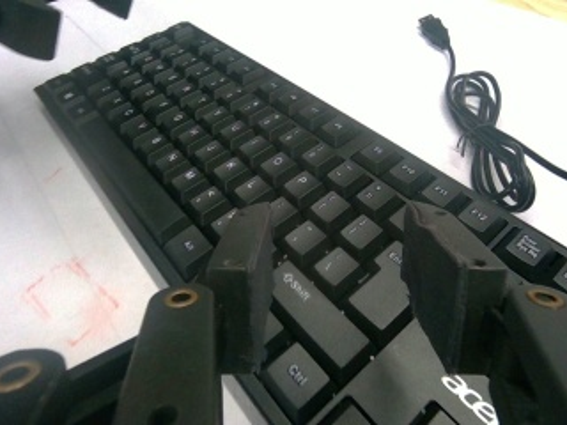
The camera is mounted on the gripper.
How far is the point at (x=264, y=165) located from the point at (x=75, y=330)? Answer in inches. No need to be exact. Digits only.
Answer: 4
How far is the point at (x=550, y=312) located from the faint red square @ (x=69, y=300)? Answer in inches. No need to be exact. Digits only.
Answer: 7
How far is the point at (x=286, y=293) located from the point at (x=71, y=277)? Answer in inches. No need to be exact. Digits only.
Answer: 4
How far is the point at (x=305, y=45) located from the point at (x=314, y=369)? Answer in inches. No need to be exact. Digits only.
Answer: 10
Can you tell if the faint red square @ (x=69, y=300) is more than 10 inches away from the camera?
Answer: No.
